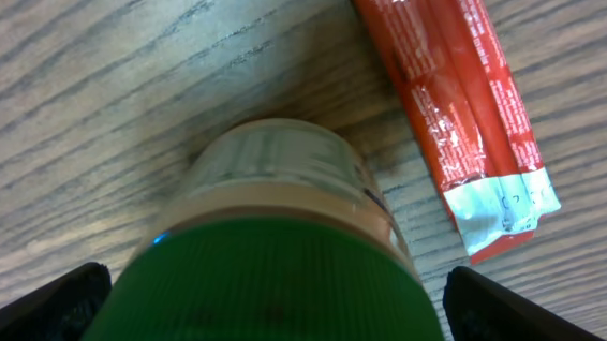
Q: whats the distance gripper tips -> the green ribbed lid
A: Approximately 0.043m
